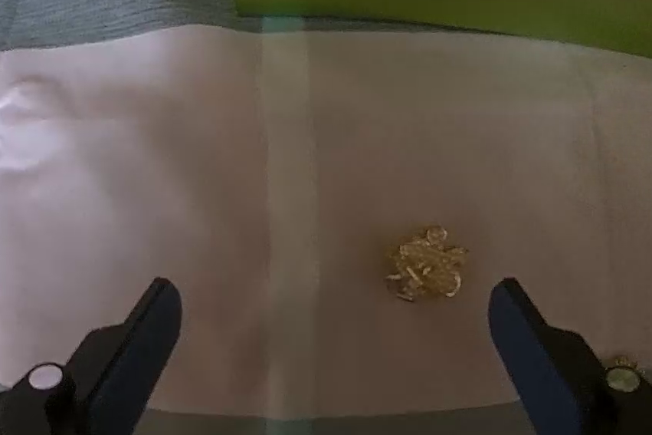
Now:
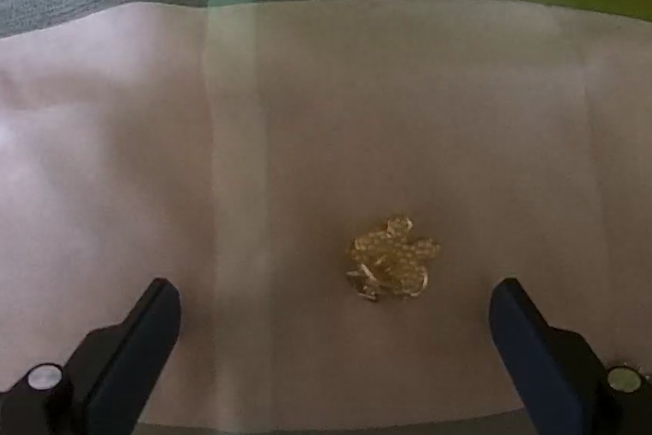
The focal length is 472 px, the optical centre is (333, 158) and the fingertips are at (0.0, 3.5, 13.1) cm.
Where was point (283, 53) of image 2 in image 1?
[332, 79]
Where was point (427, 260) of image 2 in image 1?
[459, 265]
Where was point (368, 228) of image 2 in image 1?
[410, 236]
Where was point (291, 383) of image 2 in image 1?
[334, 374]
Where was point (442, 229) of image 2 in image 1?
[469, 239]
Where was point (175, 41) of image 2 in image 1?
[232, 63]
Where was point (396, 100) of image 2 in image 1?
[431, 126]
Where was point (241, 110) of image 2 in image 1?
[293, 129]
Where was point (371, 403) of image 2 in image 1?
[406, 392]
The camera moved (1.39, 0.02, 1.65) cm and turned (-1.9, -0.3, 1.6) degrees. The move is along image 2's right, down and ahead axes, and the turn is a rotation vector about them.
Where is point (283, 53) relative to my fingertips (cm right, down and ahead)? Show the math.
In image 1: (332, 79)
Lens distortion: small
Corrected for the turn = (332, 79) rotated by (1.9, 0.3, -1.6) degrees = (332, 63)
Disparity in x = 332 − 283 = 49 px
Pixels from centre = 332 − 333 = -1 px
Depth = (focal length × move right − pixels from centre × move ahead) / disparity = (472 × 1.39 − (-1) × 1.65) / 49 = (656.08 − (-1.65)) / 49 = 657.73 / 49 = 13.4 cm
Right of the camera = (x − centre x) × depth / focal length = (283 − 333) × 13.4 / 472 = -1.4 cm
Down from the camera = (y − centre y) × depth / focal length = (53 − 158) × 13.4 / 472 = -3.0 cm
From the fingertips = (right, down, depth) − fingertips = (-1.4, -3.0, 13.4) − (0.0, 3.5, 13.1) = (-1.4, -6.5, 0.3) cm
Between the fingers? no
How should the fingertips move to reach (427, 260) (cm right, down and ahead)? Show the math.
In image 1: (459, 265)
Lens distortion: too large to triangulate
Estimated depth ≈ 11.7 cm
Right of the camera = (x − centre x) × depth / focal length = (427 − 333) × 11.7 / 472 = 2.3 cm
Down from the camera = (y − centre y) × depth / focal length = (260 − 158) × 11.7 / 472 = 2.5 cm
From the fingertips = (right, down, depth) − fingertips = (2.3, 2.5, 11.7) − (0.0, 3.5, 13.1) = (2.3, -1.0, -1.4) cm
Between the fingers? maybe
